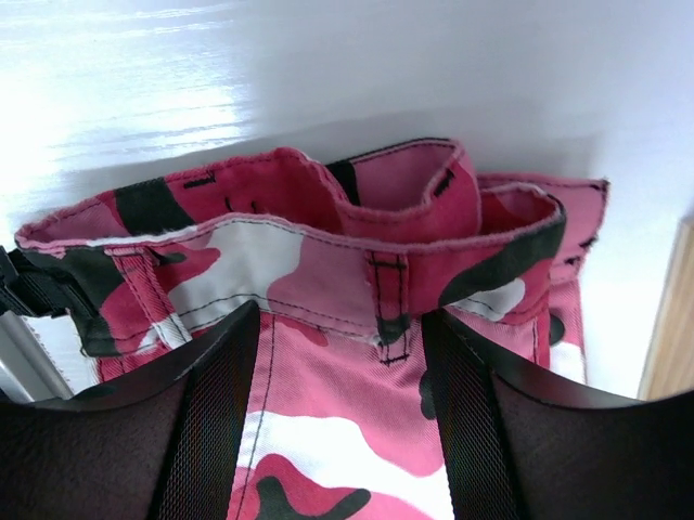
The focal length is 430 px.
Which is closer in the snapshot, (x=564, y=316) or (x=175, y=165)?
(x=175, y=165)

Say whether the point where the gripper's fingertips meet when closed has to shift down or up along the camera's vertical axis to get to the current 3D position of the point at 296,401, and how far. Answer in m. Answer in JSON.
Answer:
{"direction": "down", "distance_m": 0.036}

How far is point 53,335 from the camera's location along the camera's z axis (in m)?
0.171

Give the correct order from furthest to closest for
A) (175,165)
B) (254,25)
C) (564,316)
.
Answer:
(564,316)
(175,165)
(254,25)

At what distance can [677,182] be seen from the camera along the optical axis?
13.4cm

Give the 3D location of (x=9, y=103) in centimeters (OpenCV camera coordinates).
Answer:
(-9.8, -4.6, 12.1)

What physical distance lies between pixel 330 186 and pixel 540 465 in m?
0.086

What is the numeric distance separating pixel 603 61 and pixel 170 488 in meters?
0.144

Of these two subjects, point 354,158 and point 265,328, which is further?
point 265,328

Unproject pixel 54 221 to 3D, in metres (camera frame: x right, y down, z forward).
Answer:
(-0.090, -0.013, 0.130)

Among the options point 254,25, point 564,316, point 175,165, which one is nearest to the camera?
point 254,25

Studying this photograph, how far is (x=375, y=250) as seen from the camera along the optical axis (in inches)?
4.60

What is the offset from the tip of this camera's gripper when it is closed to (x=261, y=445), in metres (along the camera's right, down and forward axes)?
(-0.033, 0.058, 0.027)

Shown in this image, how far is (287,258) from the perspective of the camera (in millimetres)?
129

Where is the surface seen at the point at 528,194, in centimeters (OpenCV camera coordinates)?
(5.3, -2.0, 12.5)

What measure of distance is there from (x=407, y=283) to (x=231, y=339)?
5.1 centimetres

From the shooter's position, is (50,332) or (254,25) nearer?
(254,25)

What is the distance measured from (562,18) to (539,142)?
3.3cm

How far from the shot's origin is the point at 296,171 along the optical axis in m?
0.125

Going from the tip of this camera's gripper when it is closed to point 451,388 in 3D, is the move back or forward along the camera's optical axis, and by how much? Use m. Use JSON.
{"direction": "back", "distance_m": 0.038}

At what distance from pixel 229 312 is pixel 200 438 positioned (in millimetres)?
59

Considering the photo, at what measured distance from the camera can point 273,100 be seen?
0.398ft

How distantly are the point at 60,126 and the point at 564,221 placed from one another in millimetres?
149

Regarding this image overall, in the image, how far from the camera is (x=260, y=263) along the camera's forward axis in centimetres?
13.3

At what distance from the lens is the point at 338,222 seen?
0.409 ft

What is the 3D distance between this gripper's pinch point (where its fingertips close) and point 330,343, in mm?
11

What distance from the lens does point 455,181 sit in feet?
0.395
